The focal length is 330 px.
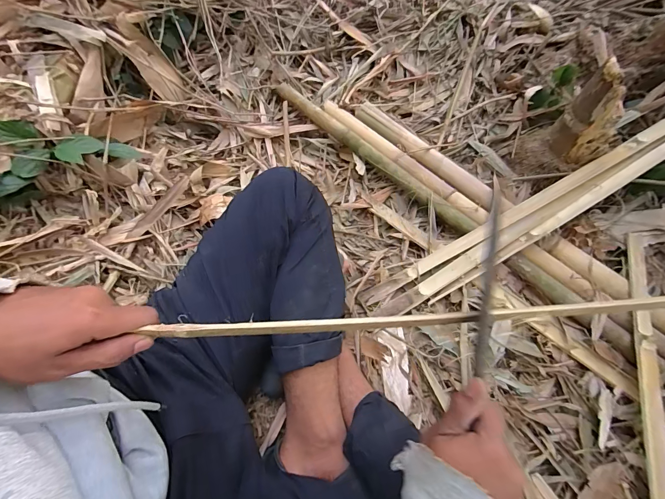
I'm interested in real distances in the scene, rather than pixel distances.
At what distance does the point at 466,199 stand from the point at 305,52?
62.2 centimetres

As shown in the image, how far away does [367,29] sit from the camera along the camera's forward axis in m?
1.058

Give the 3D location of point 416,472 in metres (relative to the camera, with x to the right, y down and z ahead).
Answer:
(0.071, 0.191, 0.285)

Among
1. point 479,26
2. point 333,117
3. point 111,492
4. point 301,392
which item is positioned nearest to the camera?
point 111,492

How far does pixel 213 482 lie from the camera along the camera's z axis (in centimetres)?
35.5

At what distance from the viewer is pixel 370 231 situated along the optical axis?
0.758 metres

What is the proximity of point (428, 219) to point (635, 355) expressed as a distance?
0.437m

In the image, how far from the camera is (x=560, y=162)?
0.731m

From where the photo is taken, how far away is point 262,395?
0.572 metres

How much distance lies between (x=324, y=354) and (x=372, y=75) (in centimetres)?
82.4

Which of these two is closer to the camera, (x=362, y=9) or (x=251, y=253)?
(x=251, y=253)

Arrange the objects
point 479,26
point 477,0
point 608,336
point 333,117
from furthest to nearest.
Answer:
point 477,0, point 479,26, point 333,117, point 608,336

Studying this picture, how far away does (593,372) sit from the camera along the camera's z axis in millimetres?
607

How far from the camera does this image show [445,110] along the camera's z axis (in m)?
0.927

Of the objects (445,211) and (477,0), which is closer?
(445,211)

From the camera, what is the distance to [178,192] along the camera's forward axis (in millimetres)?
653

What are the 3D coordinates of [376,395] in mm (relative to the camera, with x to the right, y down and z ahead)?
(66, 219, 499)

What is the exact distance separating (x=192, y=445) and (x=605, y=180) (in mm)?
844

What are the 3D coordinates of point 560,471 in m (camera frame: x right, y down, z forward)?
(0.373, 0.362, 0.546)

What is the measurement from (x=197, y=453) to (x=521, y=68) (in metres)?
1.224

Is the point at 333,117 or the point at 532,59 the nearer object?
the point at 333,117

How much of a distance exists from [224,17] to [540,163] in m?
0.907

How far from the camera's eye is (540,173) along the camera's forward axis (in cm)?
75.6
